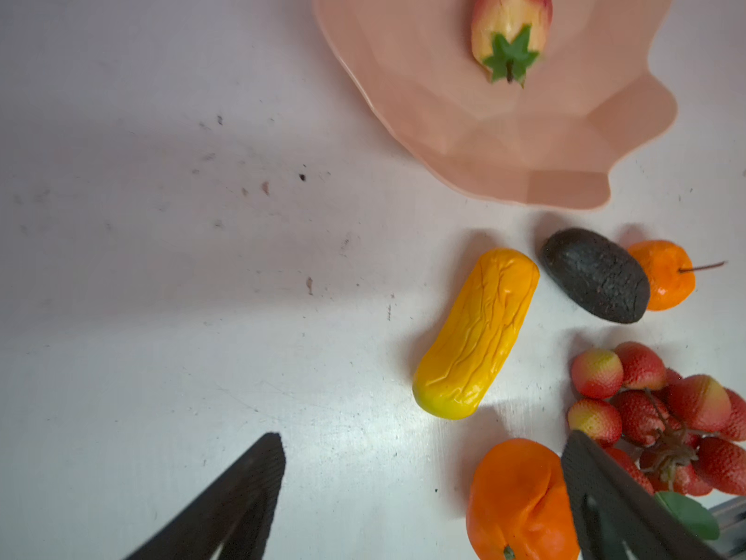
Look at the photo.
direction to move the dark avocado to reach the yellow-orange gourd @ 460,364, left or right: left
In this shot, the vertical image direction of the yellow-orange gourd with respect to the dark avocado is down.
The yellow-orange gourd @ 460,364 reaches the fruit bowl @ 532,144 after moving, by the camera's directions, 6.1 centimeters right, 14.6 centimeters up and 4.4 centimeters forward.
